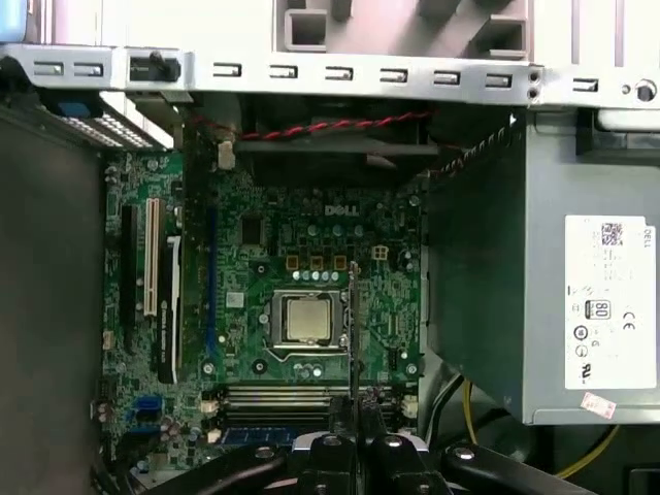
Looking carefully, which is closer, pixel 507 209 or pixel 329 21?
pixel 507 209

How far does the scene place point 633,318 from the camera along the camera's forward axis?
0.18m

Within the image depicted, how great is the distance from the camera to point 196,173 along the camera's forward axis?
0.870ft

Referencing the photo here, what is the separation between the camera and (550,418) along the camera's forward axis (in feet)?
0.59

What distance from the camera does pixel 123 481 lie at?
257 mm

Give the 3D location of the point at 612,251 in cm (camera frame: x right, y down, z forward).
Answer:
(12.8, -0.1, 18.3)

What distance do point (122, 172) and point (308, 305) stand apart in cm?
17.6

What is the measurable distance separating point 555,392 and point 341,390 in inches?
6.61

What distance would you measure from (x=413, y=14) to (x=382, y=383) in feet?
0.98

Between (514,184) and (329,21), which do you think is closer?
(514,184)

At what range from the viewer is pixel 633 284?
0.600 ft

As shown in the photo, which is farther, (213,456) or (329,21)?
(329,21)

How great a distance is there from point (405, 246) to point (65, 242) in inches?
9.51

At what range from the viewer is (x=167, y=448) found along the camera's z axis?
0.31 metres

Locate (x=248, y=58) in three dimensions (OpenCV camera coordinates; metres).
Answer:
(-0.032, -0.077, 0.161)

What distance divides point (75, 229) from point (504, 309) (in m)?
0.28

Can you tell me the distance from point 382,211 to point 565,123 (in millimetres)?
157

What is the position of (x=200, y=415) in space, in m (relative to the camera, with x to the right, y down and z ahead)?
(-0.098, 0.124, 0.312)

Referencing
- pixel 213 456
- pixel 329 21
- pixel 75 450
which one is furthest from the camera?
pixel 329 21

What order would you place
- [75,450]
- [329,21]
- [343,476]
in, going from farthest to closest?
[329,21] > [75,450] > [343,476]

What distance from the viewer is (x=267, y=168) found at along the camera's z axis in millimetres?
217

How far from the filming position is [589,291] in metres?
0.18

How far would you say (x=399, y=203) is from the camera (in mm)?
323
